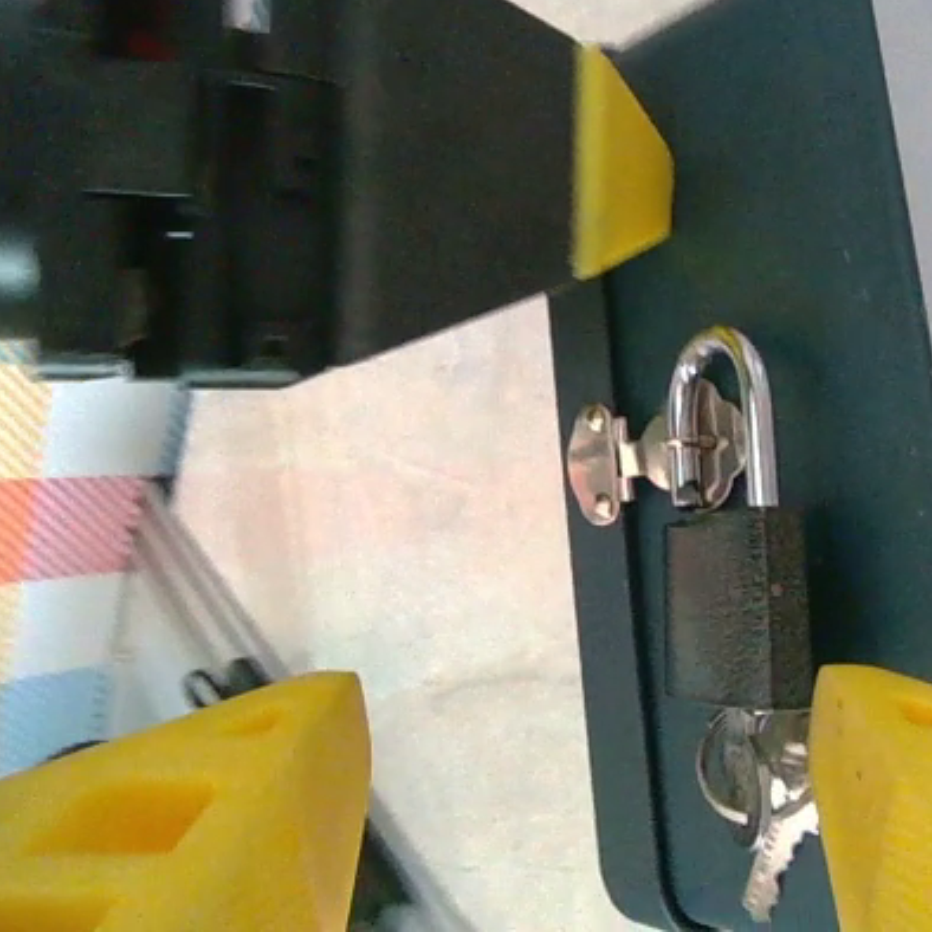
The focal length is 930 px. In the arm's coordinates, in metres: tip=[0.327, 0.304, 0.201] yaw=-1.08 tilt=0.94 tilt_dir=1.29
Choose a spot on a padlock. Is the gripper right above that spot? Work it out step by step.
Padlock: pixel (736, 559)
Going straight down, the gripper lands at: (880, 645)
Gap right in the picture ~ -0.012 m
Gap up in the picture ~ 0.013 m
Picture right, in the arm's axes = (cos(yaw), sin(yaw)) = (cos(-1.08), sin(-1.08)) = (0.471, -0.882)
Picture up, in the arm's axes = (-sin(yaw), cos(yaw)) = (0.882, 0.471)
Move = gap right * picture right + gap up * picture up = -0.012 * (0.471, -0.882) + 0.013 * (0.882, 0.471) = (0.006, 0.017) m
Goal = tip + move = (0.327, 0.304) + (0.006, 0.017) = (0.333, 0.321) m
Length of the move = sqrt(0.006**2 + 0.017**2) = 0.018 m
Lined up (within 0.02 m)? 0.018 < 0.02, so yes
